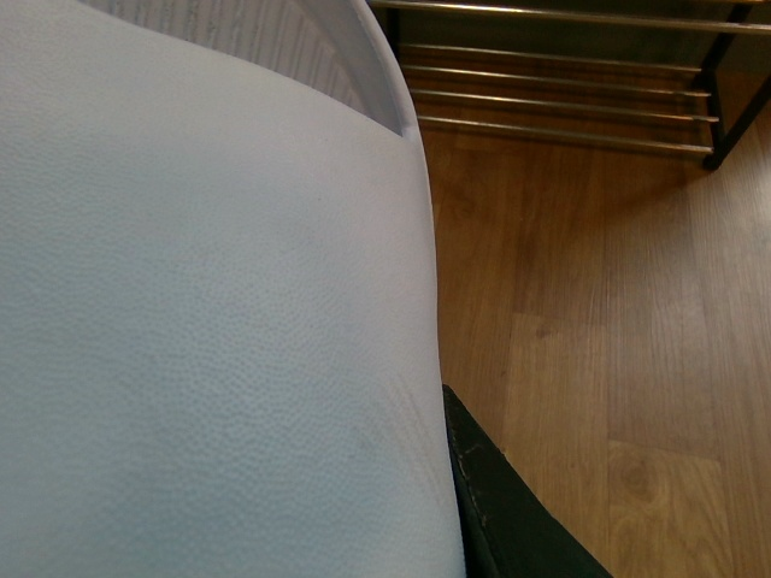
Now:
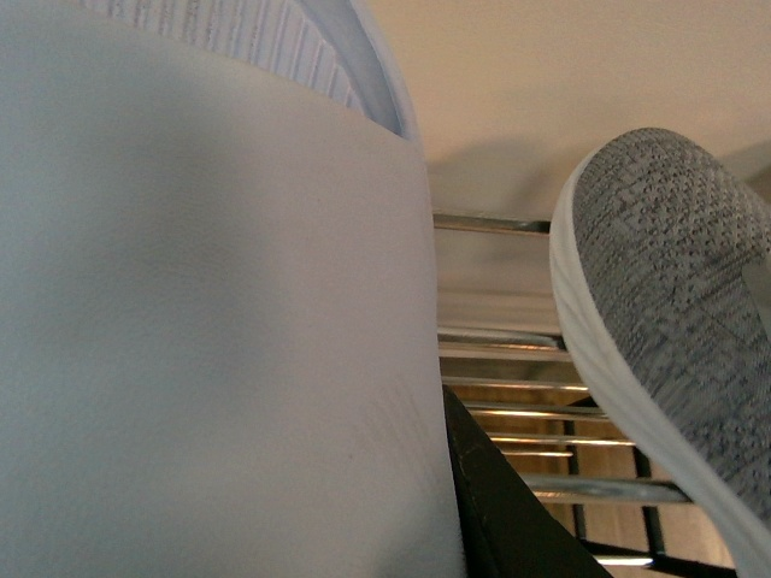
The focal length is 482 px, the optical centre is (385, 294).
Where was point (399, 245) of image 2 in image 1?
moved
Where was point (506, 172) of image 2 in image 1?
out of view
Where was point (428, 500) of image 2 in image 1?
on the gripper
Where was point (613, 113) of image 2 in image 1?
out of view
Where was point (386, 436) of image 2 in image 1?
moved
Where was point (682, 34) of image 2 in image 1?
out of view
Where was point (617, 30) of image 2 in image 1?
out of view
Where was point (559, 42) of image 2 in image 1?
out of view
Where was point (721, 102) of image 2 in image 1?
out of view
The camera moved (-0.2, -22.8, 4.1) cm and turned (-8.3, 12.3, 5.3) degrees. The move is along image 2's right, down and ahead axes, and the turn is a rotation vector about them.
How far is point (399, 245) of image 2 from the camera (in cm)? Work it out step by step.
Same point in image 1: it moved, so can't triangulate
Depth by eye ≈ 7.7 cm
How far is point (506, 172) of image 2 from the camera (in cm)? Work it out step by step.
Same point in image 1: out of view, so can't triangulate
Depth by eye ≈ 26.7 cm
